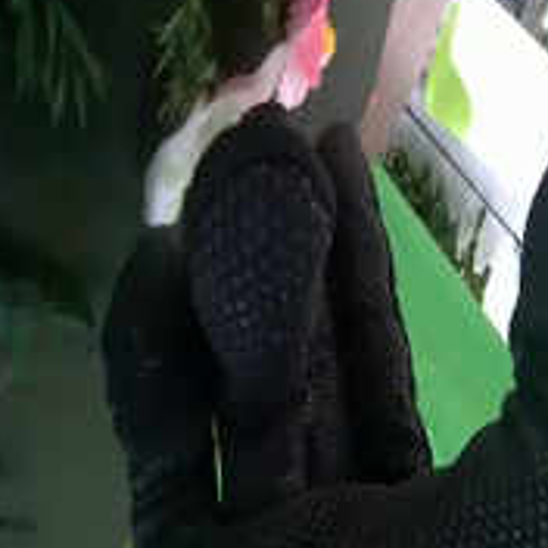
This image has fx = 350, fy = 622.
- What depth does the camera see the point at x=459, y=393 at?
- 100.8 cm
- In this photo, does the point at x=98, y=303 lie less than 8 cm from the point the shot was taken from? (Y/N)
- N
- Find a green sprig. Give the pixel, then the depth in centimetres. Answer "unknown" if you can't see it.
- x=32, y=48, 9.5 cm
